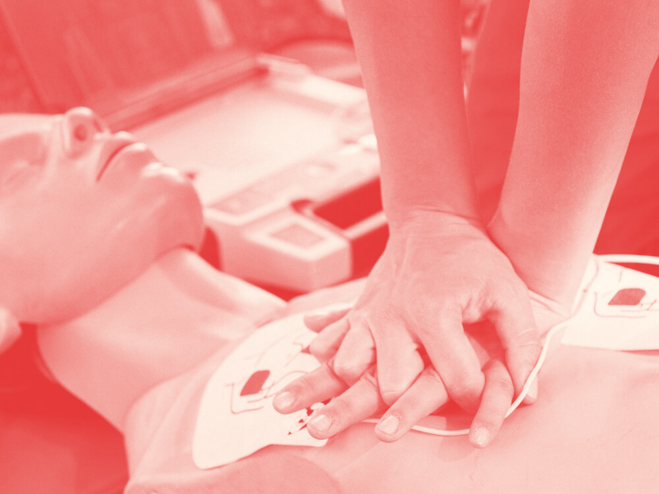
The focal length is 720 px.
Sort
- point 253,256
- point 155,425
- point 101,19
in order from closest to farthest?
point 155,425, point 253,256, point 101,19

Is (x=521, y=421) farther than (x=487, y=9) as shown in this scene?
No

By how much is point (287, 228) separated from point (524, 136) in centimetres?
68

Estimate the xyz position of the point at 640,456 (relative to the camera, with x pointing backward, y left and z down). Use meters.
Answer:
(-0.52, -0.22, 0.15)

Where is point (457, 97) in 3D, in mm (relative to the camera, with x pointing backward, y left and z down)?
(-669, -119, -139)

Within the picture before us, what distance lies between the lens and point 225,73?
172cm

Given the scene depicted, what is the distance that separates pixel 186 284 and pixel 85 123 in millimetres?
233

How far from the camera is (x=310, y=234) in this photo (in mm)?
1201

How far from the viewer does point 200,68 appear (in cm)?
177

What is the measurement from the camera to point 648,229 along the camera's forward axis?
78cm

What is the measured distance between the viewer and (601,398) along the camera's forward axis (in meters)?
0.56

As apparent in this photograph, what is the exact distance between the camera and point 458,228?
64cm

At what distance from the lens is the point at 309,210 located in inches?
49.8

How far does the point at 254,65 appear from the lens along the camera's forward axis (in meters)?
1.76

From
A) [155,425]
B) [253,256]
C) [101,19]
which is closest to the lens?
[155,425]

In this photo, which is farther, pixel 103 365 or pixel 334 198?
pixel 334 198

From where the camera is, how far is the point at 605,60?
51cm

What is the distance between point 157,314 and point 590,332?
512 millimetres

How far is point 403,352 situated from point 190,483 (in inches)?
9.6

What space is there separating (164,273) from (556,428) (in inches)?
21.4

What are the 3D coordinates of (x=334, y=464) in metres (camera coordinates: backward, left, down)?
(-0.59, 0.00, 0.18)

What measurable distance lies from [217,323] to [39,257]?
219mm

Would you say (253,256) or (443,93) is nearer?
(443,93)
